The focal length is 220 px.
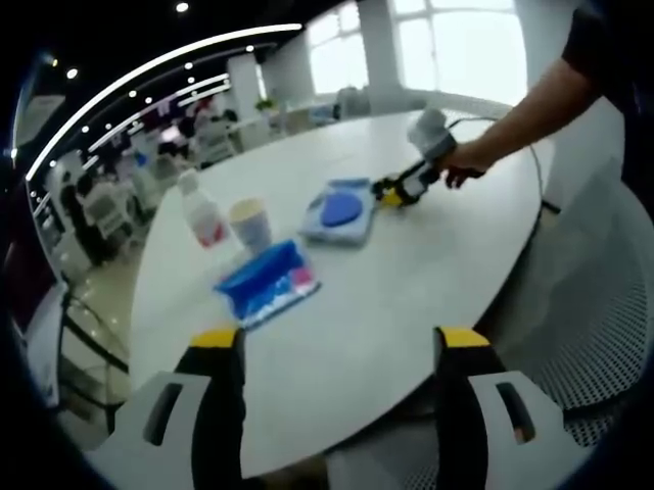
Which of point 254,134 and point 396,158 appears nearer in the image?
point 396,158

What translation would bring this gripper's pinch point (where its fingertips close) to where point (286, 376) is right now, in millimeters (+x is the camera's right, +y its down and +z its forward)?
(-50, 94, 70)

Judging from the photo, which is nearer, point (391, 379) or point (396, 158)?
point (391, 379)

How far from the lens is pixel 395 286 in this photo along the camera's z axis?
0.269m

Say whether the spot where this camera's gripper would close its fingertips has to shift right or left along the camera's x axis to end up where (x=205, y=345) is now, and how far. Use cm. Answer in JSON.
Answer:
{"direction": "left", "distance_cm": 6.2}

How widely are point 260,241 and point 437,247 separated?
280 millimetres

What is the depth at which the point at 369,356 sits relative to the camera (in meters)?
0.203

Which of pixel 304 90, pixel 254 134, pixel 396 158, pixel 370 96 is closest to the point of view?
pixel 396 158

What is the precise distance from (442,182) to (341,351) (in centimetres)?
44.6

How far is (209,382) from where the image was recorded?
2.36 inches

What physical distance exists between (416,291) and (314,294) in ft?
0.435

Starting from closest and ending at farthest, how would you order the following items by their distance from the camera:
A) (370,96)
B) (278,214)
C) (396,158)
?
(278,214), (396,158), (370,96)

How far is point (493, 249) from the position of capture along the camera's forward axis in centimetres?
28.4

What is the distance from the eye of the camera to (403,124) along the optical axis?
1064 millimetres

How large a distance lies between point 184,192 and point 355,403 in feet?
1.081

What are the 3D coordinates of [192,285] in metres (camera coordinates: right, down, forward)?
(-0.253, 0.079, 0.316)

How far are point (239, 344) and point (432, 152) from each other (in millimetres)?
343

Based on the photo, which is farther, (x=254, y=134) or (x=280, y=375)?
(x=254, y=134)

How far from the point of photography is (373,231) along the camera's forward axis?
36.2 centimetres

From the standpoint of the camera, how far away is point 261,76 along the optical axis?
4250 millimetres

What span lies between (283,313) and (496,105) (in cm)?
260.0

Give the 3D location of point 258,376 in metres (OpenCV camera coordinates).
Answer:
(-0.087, 0.150, 0.195)

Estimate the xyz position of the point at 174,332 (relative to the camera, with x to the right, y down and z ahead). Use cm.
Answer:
(-24.8, 14.0, 24.1)

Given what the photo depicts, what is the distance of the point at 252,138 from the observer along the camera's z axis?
269.1 centimetres

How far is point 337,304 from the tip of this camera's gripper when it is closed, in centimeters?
14.0

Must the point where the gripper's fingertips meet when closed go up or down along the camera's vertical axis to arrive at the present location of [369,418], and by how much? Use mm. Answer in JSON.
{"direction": "down", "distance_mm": 116}

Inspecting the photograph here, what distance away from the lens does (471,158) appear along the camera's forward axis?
0.269 meters
